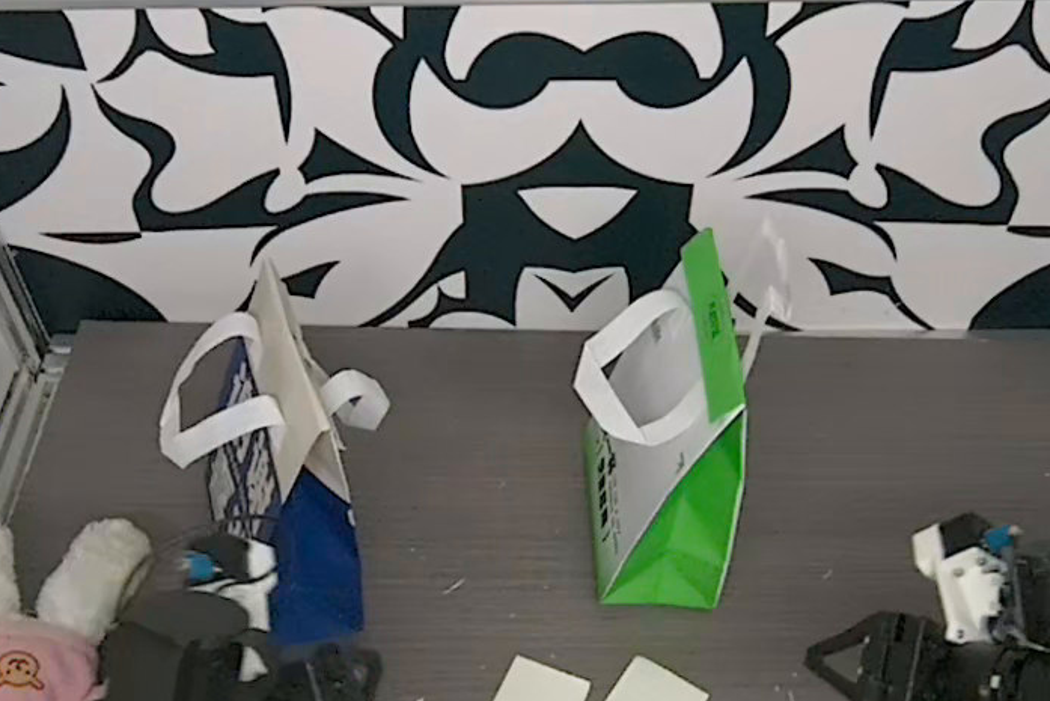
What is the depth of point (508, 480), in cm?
110.1
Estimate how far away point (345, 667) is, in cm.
68.5
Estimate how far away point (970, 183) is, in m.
1.130
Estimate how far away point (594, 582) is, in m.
1.018
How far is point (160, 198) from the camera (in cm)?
113.0
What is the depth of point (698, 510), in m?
0.949
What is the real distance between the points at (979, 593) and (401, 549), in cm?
51.4
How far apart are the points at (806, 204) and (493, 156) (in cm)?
32.0
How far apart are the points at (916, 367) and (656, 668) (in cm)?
50.3
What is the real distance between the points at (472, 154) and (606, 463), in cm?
32.9
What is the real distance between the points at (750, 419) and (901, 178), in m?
0.440
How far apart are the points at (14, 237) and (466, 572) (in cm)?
57.9
